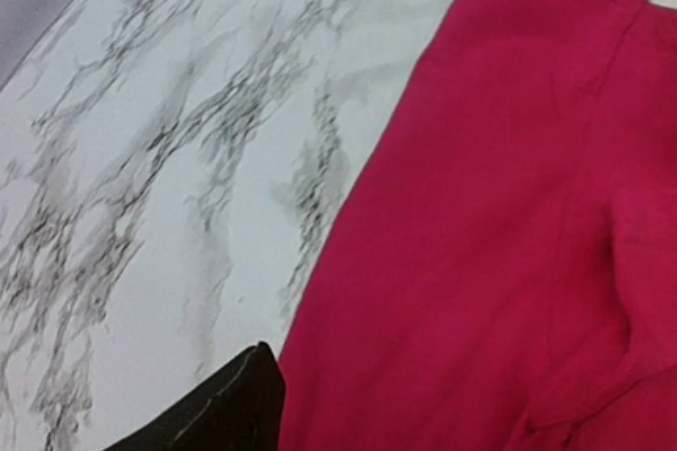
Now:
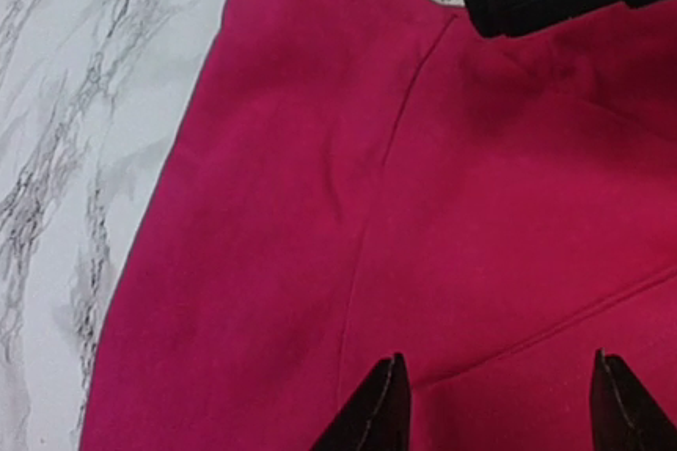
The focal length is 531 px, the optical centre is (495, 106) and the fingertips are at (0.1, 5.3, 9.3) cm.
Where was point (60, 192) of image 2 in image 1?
[282, 94]
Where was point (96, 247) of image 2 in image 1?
[325, 138]
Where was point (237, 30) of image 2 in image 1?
out of view
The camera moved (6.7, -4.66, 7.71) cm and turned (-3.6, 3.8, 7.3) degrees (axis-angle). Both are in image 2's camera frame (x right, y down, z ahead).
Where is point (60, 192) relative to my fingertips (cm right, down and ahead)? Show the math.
In image 1: (282, 94)
Lens distortion: too large to triangulate
Depth by eye ≈ 18.5 cm
Right of the camera ≈ -20.0 cm
Down from the camera ≈ 3.9 cm
From the fingertips = (right, down, depth) - fingertips = (-20.0, 3.9, 18.5) - (0.1, 5.3, 9.3) = (-20.1, -1.4, 9.2) cm
If I closed now, would that point be between the fingertips? no
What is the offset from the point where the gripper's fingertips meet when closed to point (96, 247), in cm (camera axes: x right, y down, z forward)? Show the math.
In image 1: (325, 138)
Lens distortion: too large to triangulate
Depth by eye ≈ 17.3 cm
Right of the camera ≈ -16.7 cm
Down from the camera ≈ 5.9 cm
From the fingertips = (right, down, depth) - fingertips = (-16.7, 5.9, 17.3) - (0.1, 5.3, 9.3) = (-16.8, 0.6, 8.0) cm
If I closed now, would that point be between the fingertips? no
